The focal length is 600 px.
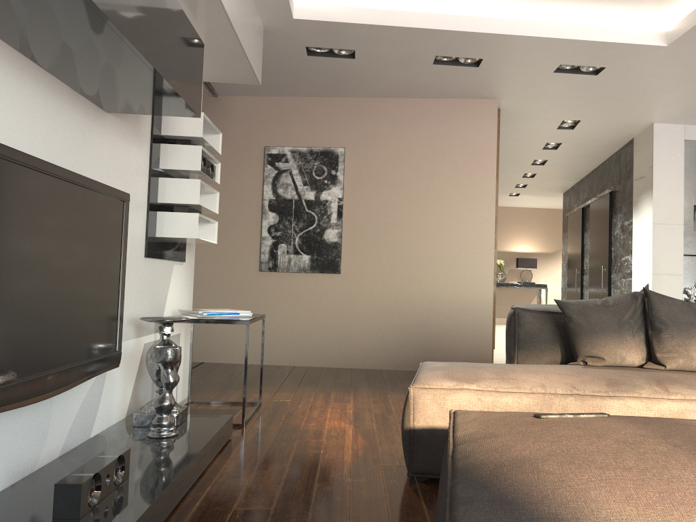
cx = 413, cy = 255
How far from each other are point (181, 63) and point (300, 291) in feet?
11.3

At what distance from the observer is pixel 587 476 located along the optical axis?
1145mm

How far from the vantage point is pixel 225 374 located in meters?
4.88

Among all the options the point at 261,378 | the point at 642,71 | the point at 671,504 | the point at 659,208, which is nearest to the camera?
the point at 671,504

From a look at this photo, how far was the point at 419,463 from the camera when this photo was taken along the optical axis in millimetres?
2326

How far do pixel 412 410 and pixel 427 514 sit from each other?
42cm

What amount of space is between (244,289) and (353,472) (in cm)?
341

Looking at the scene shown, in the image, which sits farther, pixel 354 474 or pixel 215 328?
pixel 215 328

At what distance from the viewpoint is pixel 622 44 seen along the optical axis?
165 inches

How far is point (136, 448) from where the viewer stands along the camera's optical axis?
2314mm

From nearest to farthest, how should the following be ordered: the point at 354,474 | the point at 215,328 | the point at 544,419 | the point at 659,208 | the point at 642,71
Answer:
the point at 544,419
the point at 354,474
the point at 642,71
the point at 215,328
the point at 659,208

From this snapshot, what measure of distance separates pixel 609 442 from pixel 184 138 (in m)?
2.73

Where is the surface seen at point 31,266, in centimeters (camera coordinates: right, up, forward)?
(-109, -3, 171)

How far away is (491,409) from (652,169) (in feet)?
15.0

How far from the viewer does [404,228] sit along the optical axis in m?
5.48

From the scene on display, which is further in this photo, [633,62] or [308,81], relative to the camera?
[308,81]

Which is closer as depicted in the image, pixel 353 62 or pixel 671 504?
pixel 671 504

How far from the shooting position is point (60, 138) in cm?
212

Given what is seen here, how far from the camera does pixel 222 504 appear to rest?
2064mm

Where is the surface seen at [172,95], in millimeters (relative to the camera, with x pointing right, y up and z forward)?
(-899, 596, 2233)

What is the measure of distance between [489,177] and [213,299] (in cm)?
279

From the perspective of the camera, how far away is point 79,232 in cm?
200

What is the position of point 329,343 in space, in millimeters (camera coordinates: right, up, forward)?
(-767, -809, 5465)
